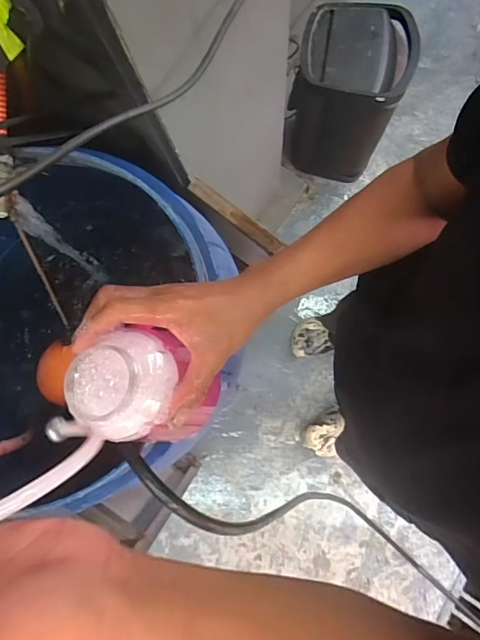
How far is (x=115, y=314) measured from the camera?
365mm

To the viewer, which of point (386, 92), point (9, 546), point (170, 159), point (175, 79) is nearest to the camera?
point (9, 546)

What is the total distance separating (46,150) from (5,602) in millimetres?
492

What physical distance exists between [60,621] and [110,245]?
0.779 metres

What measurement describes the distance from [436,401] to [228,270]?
395mm

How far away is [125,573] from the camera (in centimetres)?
23.4

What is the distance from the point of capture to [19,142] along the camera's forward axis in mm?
520

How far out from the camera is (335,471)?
1.548 m

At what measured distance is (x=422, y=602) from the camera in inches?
59.89

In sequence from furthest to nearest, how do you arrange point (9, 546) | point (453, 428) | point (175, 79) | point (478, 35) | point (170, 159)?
point (478, 35) > point (170, 159) > point (175, 79) > point (453, 428) > point (9, 546)

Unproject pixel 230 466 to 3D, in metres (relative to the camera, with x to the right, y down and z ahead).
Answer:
(-0.021, 0.448, 1.562)

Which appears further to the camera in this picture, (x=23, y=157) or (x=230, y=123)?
(x=230, y=123)

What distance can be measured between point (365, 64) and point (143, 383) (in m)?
1.007

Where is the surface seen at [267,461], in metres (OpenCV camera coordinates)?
(0.100, 0.434, 1.557)

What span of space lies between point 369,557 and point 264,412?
1.769 ft

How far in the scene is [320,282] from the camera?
1.421ft

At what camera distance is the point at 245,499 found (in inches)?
62.33

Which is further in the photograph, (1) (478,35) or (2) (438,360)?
(1) (478,35)

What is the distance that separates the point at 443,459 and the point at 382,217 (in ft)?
0.736

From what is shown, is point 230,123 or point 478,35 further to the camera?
point 478,35

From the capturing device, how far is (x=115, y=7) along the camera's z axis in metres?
0.363

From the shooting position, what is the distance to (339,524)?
153.3 cm

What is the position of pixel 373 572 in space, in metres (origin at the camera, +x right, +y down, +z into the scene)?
(0.425, 0.756, 1.523)
